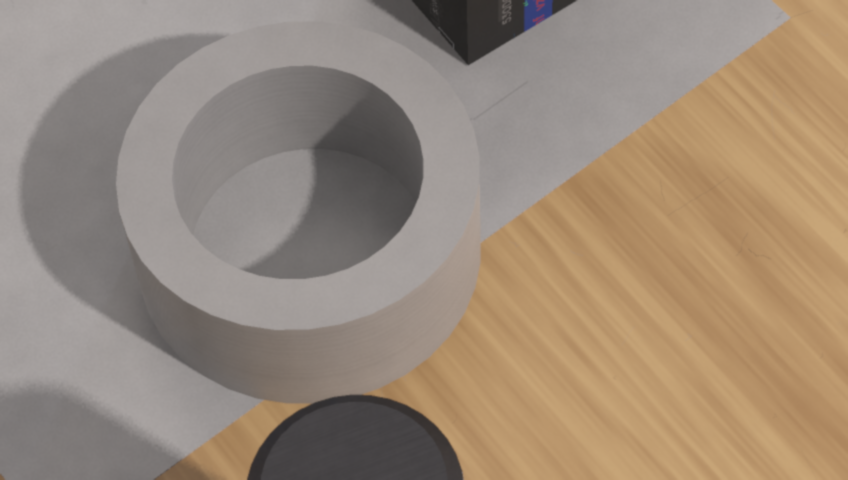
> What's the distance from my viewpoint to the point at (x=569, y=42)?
Roughly 0.786 m.
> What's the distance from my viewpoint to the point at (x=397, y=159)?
Roughly 0.749 m.
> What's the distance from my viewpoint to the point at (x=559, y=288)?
Roughly 0.739 m.
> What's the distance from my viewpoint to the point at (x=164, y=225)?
Roughly 0.699 m.
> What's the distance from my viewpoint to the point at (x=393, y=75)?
Roughly 0.723 m.
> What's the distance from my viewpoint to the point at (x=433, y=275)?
Roughly 0.689 m.
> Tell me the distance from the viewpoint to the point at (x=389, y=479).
Roughly 0.561 m.
